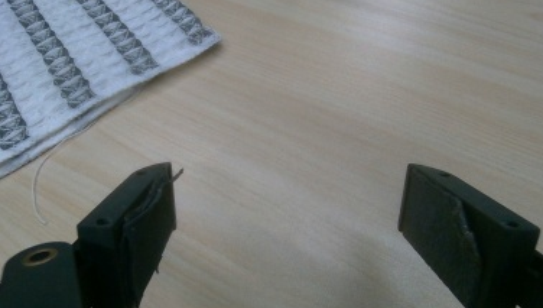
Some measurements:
[request] How far off is the cloth seen at (45, 65) from whoever took this picture in cm? Number only.
[reply] 16.9
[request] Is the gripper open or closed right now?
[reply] It is open.
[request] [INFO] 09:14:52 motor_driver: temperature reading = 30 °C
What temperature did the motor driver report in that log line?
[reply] The motor driver reported a temperature of 30 °C.
[request] Please compute the straight-line distance between the surface at (19, 245) and the cloth seen at (45, 65). [cm] Number only.
[reply] 10.0
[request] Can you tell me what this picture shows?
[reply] A white cloth with grey stripes lies on a light wood-grain surface, with two dark gripper fingers at the lower edges of the view.
[request] Where along the depth axis is the surface at (223, 158), counting from the camera in cm? Number only.
[reply] 14.1
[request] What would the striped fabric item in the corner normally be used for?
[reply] A cloth like that is normally used for wiping or drying things.
[request] Is the surface at (136, 68) farther from the camera than the surface at (532, 152)? (Y/N)
[reply] Y
